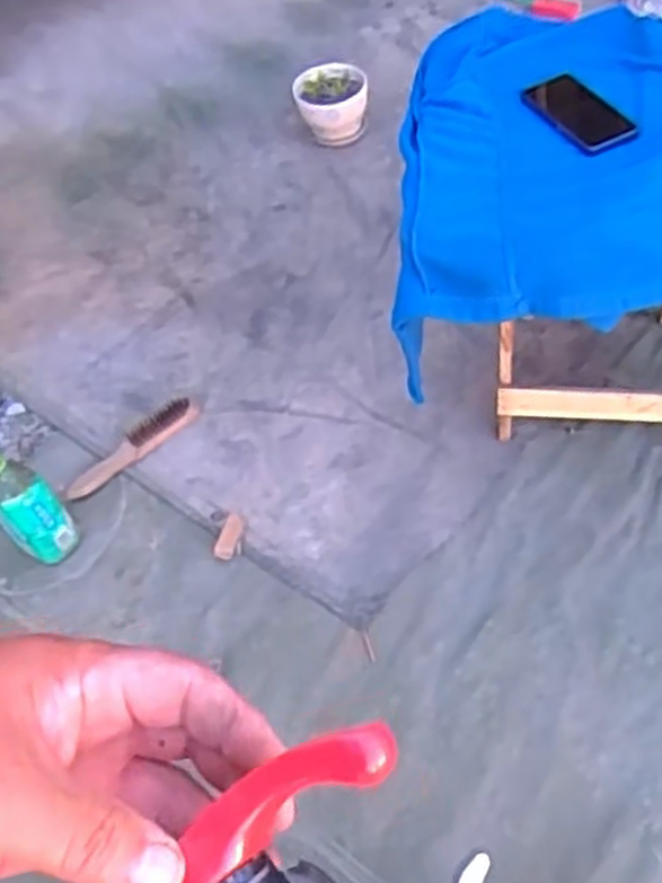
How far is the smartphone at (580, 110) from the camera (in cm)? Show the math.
Edge pixels: (539, 83), (618, 145)
Actual size across the view: about 12.4 cm
Size in pixels = sqrt((618 - 539)^2 + (145 - 83)^2) = 100 px
Focal length: about 890 px
Depth = focal length * actual size / size in pixels = 890 * 12.4 / 100 = 110.4 cm
